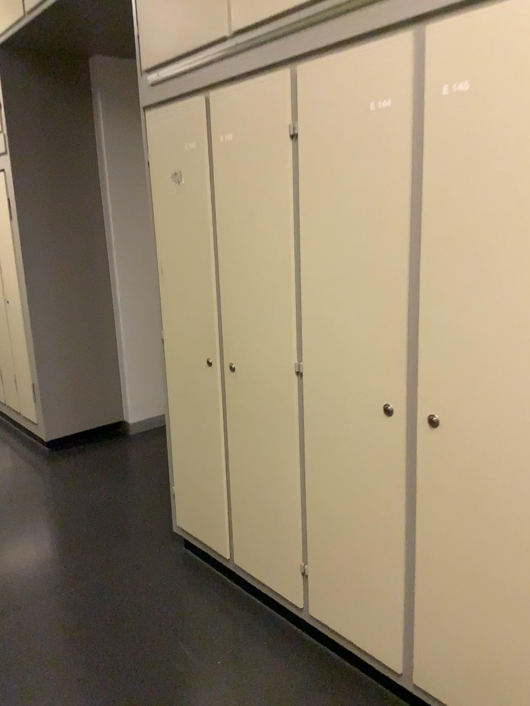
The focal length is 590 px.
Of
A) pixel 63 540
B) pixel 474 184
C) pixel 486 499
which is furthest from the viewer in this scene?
pixel 63 540

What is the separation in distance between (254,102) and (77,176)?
2.26m

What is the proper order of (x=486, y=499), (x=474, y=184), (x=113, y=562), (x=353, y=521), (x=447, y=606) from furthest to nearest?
(x=113, y=562), (x=353, y=521), (x=447, y=606), (x=486, y=499), (x=474, y=184)

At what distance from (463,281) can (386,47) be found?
22.8 inches

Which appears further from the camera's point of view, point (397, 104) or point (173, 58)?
point (173, 58)

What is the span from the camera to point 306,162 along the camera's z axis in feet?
5.29

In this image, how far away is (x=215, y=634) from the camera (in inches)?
80.4

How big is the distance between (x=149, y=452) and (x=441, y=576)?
8.06ft

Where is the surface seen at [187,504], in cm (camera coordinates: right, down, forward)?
(-32, 67, 246)

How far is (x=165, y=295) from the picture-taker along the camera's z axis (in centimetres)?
219

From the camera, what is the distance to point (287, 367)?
1828 mm

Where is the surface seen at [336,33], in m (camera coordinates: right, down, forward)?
(0.18, -0.78, 1.47)

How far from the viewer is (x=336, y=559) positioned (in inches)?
71.0

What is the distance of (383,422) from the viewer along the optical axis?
1.58 m

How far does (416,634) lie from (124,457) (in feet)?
7.77

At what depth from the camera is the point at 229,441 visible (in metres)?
2.16

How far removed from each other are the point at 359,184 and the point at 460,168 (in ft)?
0.96

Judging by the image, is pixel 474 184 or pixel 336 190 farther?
pixel 336 190

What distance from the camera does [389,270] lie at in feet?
4.85

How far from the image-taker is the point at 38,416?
375 centimetres

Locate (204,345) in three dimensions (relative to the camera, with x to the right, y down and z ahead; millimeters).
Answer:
(-221, -2, 2180)

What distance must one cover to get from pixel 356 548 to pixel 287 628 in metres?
0.54

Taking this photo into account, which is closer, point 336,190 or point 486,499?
point 486,499
